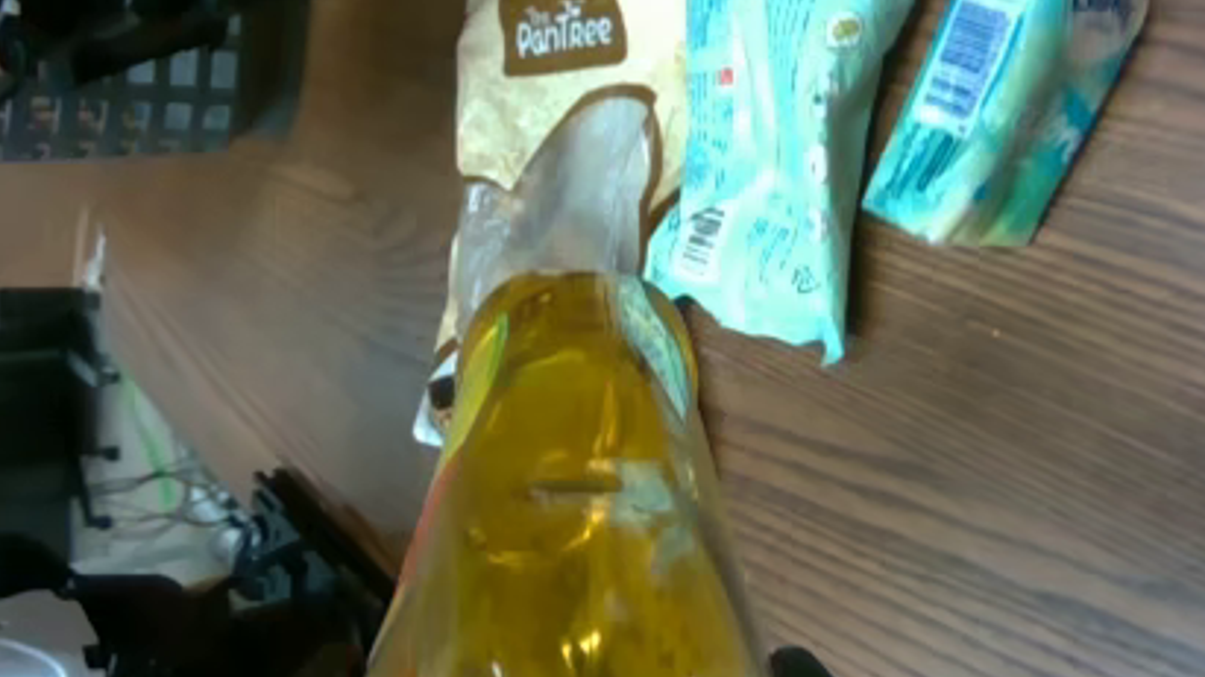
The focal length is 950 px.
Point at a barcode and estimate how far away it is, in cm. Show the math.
Pixel: (977, 27)
Edges: (946, 116), (987, 6)
Span in pixels = √((987 - 946)² + (116 - 6)²) = 117 px
Real span ≈ 2.6 cm
Distance = focal length × real span / span in pixels = 950 × 2.6 / 117 = 21.1 cm
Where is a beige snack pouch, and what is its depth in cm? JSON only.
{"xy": [567, 92], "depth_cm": 38.5}
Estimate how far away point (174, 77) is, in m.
0.519
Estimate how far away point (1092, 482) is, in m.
0.255
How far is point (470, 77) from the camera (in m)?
0.418
